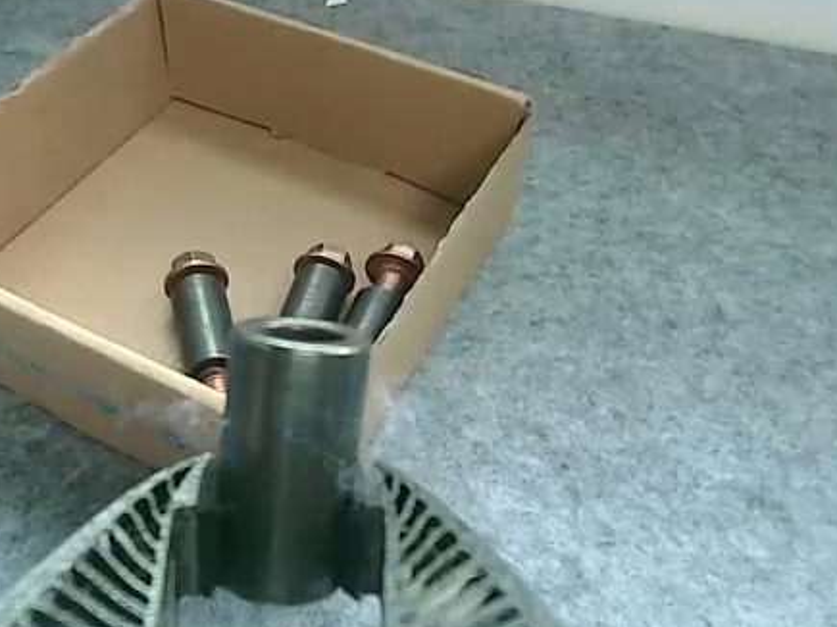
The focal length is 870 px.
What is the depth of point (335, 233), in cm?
31.1
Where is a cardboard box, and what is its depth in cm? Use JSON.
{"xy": [202, 122], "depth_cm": 35.2}
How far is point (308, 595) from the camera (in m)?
0.11
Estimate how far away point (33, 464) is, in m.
0.25
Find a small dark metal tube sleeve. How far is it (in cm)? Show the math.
Location: (289, 458)
Edge pixels: (219, 453), (357, 469)
Apparent span = √((357 - 219)² + (469 - 453)²) = 139 px
Physical span ≈ 1.8 cm
Depth = focal length × physical span / apparent span = 870 × 1.8 / 139 = 11.3 cm
